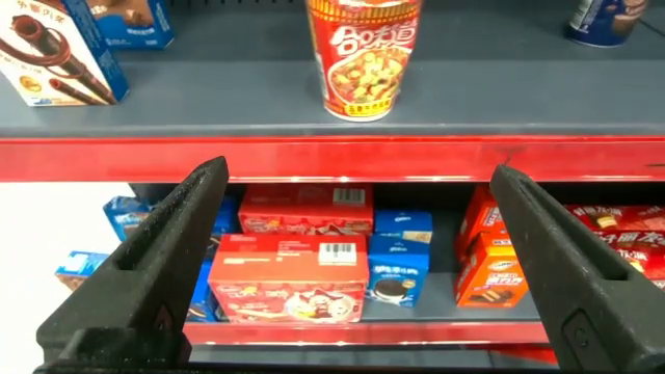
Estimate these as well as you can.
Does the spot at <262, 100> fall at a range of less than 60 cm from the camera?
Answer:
yes
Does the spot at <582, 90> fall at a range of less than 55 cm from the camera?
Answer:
yes
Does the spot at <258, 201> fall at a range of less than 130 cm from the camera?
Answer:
yes
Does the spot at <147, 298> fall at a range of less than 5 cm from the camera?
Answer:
no
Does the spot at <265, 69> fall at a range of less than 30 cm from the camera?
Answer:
no
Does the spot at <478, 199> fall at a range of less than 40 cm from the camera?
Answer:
no
